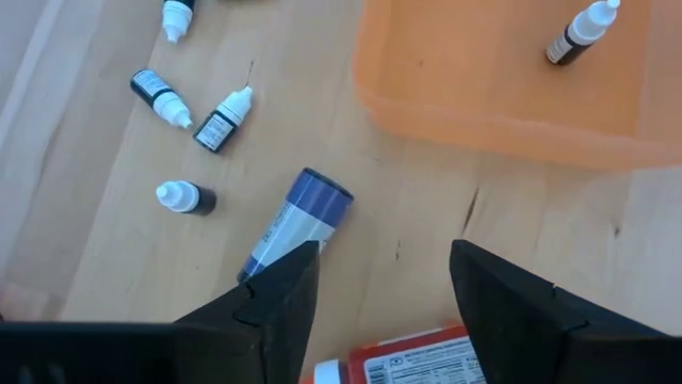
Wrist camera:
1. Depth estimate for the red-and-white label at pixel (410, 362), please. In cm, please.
The camera is 17.5 centimeters from the red-and-white label at pixel (410, 362).
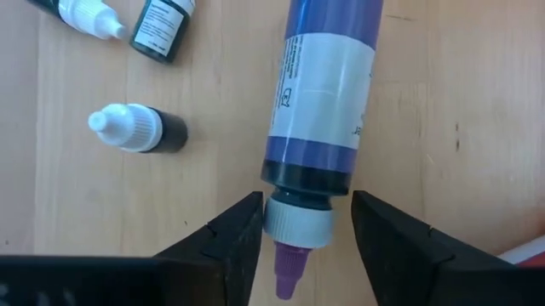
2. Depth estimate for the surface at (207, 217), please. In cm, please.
The camera is 12.7 centimeters from the surface at (207, 217).
